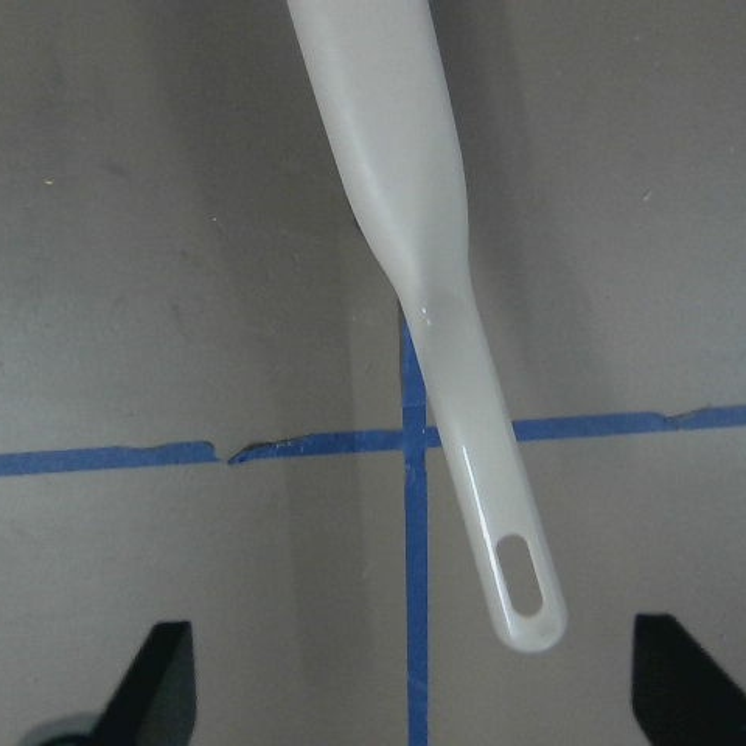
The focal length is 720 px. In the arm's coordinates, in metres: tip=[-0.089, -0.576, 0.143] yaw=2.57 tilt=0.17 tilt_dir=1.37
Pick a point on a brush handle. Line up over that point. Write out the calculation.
Brush handle: at (372, 53)
Spot straight below the gripper: (364, 426)
Offset right in the image ≈ 0.000 m
Offset up in the image ≈ 0.135 m
Image right, in the arm's axes = (cos(yaw), sin(yaw)) = (cos(2.57), sin(2.57)) = (-0.841, 0.541)
Image up, in the arm's axes = (-sin(yaw), cos(yaw)) = (-0.541, -0.841)
Move = offset right × image right + offset up × image up = 0.000 × (-0.841, 0.541) + 0.135 × (-0.541, -0.841) = (-0.073, -0.114) m
New position = tip + move = (-0.089, -0.576) + (-0.073, -0.114) = (-0.162, -0.690) m
Length of the move = √((-0.073)² + (-0.114)²) = 0.135 m
Lined up already (within 0.02 m)? 0.135 ≥ 0.02, so no
